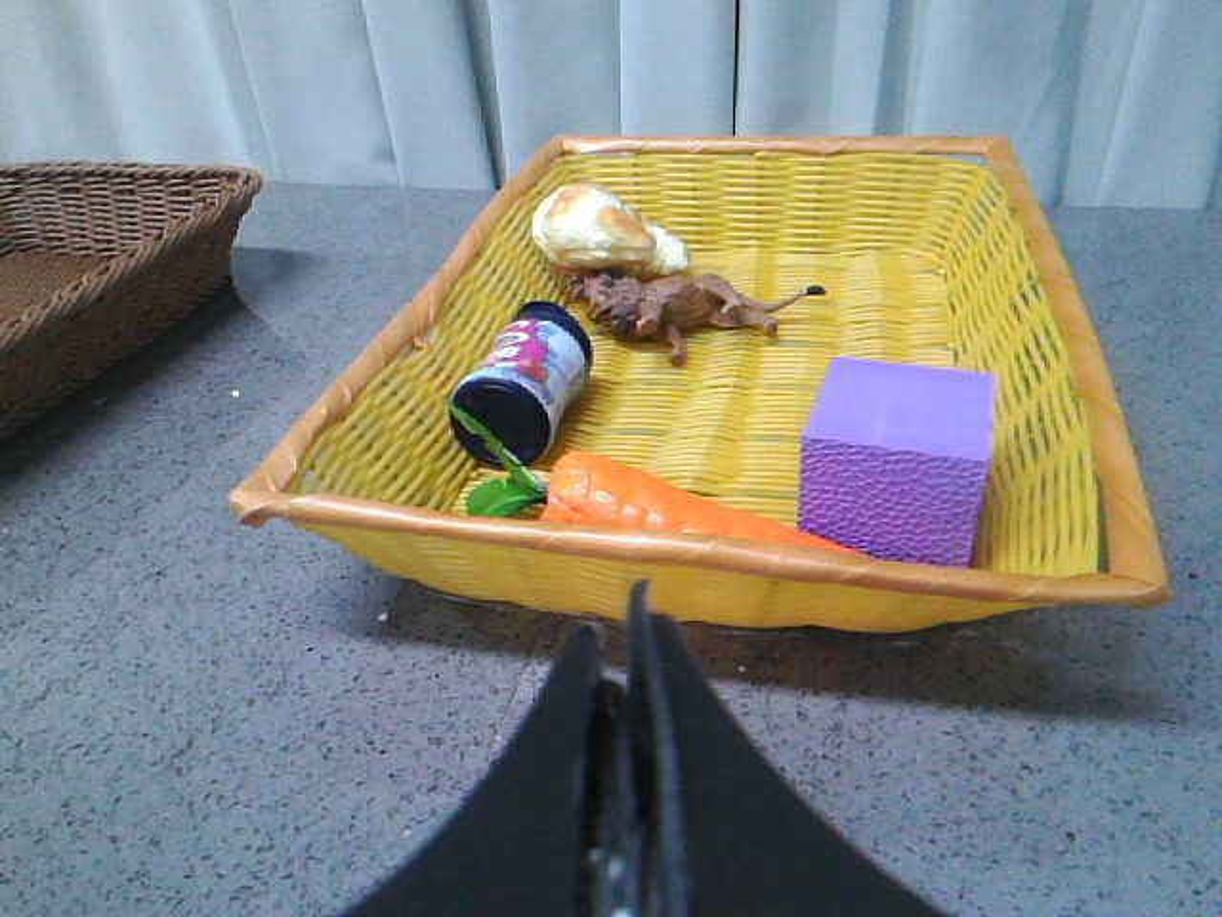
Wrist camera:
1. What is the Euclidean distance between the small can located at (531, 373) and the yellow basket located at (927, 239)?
It's about 30.0 cm.
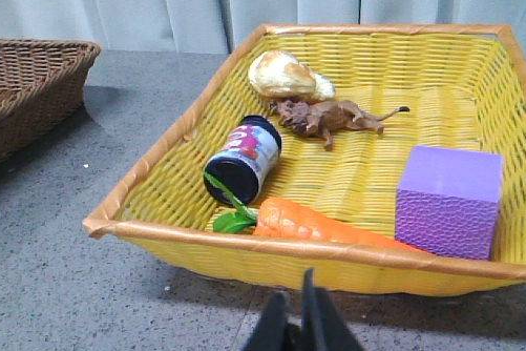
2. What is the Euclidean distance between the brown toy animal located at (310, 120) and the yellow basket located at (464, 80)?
It's about 20.2 cm.
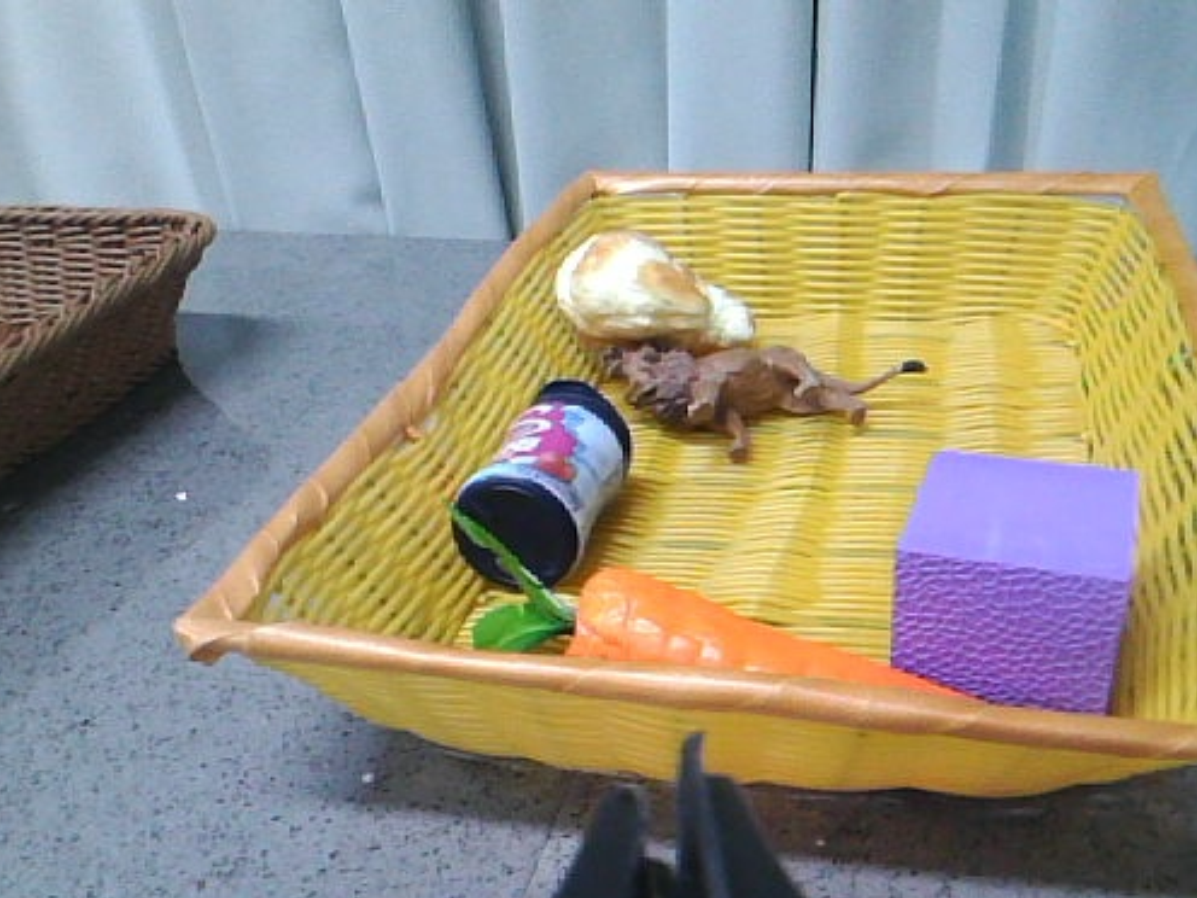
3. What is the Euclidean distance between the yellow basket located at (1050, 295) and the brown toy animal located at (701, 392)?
It's about 20.3 cm.
